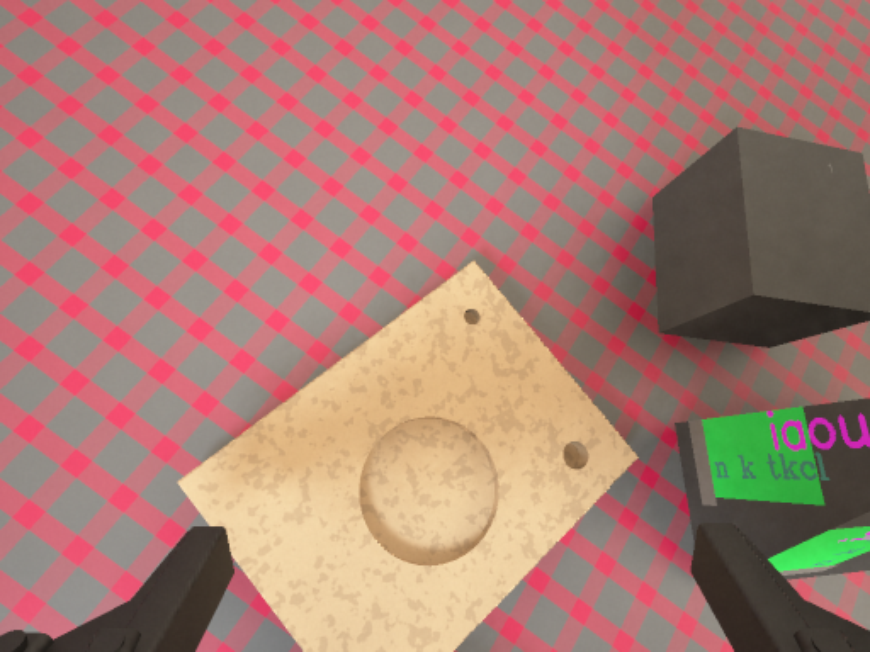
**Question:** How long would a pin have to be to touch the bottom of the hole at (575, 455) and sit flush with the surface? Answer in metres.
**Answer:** 0.006

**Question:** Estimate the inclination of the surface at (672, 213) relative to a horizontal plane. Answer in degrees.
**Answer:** 90

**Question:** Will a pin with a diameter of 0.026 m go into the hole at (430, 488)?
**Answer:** yes

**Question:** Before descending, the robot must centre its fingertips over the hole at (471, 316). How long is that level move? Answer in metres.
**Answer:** 0.059

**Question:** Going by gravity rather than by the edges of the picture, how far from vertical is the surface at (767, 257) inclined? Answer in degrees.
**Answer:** 90

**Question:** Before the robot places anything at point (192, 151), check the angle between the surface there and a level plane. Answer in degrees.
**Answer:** 0

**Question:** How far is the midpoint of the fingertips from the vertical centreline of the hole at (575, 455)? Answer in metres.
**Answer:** 0.047

